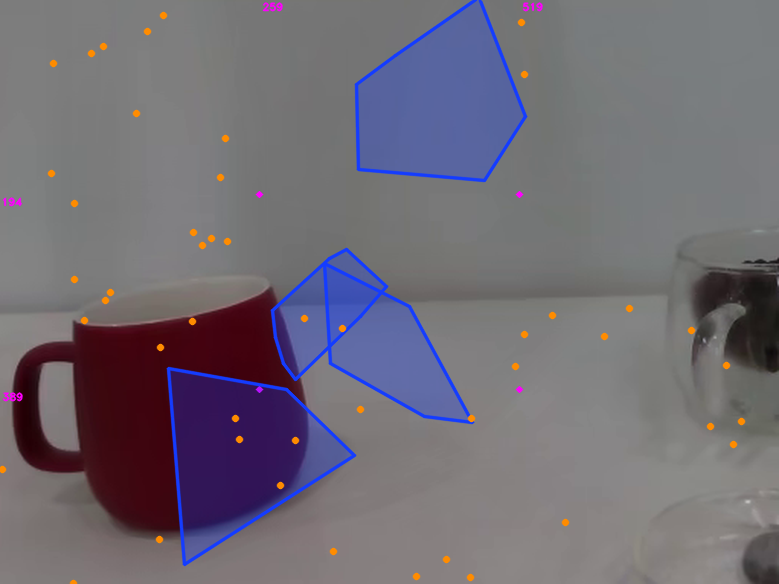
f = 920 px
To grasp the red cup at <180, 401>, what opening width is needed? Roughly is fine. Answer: About 120 mm.
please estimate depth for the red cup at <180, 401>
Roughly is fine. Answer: About 349 mm.
